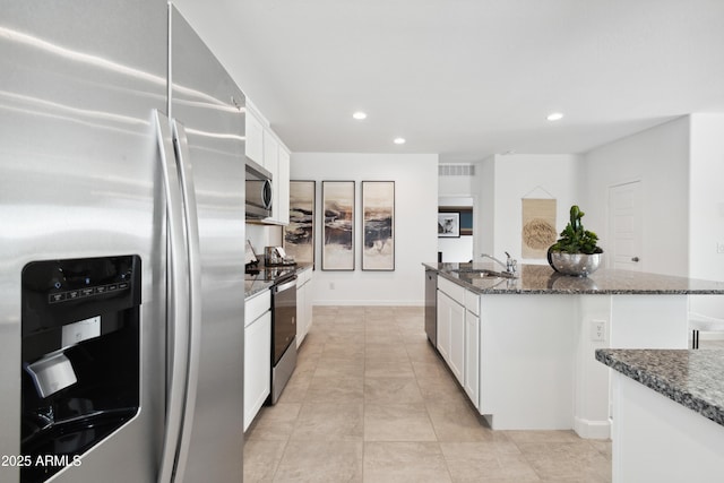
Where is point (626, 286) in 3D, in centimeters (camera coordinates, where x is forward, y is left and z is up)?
(225, -162, -28)

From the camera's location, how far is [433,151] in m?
6.27

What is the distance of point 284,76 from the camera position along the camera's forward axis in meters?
3.37

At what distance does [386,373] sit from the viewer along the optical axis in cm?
325

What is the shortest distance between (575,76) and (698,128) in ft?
7.86

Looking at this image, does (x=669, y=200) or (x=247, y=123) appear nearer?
(x=247, y=123)

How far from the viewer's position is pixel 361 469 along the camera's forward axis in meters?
1.90

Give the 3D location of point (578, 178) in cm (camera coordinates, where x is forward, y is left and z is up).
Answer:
(673, -398, 116)

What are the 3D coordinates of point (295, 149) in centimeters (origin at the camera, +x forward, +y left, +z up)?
(622, 112, 156)

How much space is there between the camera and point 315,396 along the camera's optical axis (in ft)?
9.08

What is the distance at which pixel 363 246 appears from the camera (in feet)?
21.0

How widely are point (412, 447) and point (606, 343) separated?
132cm

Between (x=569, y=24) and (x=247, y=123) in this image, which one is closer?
(x=569, y=24)

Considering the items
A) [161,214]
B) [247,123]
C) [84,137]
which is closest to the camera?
[84,137]

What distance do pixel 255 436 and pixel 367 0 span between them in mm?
2758

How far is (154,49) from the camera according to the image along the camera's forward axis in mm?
742

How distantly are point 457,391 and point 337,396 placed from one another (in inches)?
36.7

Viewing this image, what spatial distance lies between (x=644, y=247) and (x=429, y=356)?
12.6 ft

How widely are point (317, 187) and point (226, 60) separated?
11.2 feet

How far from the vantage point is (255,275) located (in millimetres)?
2910

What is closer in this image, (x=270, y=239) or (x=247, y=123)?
(x=247, y=123)

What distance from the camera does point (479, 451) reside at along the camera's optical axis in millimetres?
2055

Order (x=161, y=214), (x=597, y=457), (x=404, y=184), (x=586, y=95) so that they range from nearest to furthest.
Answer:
(x=161, y=214), (x=597, y=457), (x=586, y=95), (x=404, y=184)
